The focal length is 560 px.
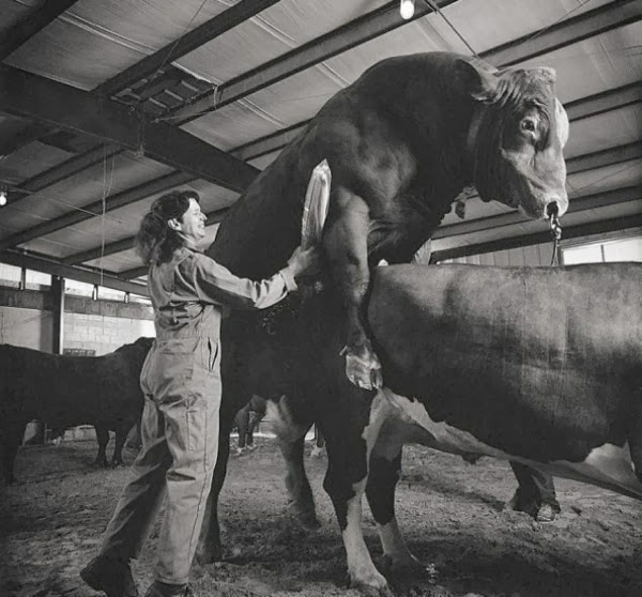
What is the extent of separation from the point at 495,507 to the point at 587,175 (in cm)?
492

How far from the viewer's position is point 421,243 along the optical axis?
2818 millimetres

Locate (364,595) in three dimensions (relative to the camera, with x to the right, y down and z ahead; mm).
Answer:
(199, 1362, 2562)

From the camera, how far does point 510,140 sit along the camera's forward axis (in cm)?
229

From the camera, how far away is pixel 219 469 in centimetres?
339

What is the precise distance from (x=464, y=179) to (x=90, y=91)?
4.25 m

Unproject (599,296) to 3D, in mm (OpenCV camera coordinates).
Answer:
(1029, -6, 2062)

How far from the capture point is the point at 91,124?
5.31m

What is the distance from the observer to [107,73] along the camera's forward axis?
5.11m

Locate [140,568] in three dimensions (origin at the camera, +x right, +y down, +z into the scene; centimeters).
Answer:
(-95, 142, 293)

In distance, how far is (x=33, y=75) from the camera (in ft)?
16.2

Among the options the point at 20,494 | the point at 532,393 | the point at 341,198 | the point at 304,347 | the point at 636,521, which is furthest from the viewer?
the point at 20,494

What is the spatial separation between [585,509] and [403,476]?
1.91 meters

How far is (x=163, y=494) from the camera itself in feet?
8.58

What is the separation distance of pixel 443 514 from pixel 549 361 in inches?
95.2

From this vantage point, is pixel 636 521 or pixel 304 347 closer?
pixel 304 347

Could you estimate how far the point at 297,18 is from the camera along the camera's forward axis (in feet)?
14.1

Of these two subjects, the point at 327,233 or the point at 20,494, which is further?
the point at 20,494

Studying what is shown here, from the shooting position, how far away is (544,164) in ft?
7.48

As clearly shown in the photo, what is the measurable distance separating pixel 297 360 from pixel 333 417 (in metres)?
0.52

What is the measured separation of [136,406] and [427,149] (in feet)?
21.5

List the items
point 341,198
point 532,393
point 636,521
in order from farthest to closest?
point 636,521 → point 341,198 → point 532,393
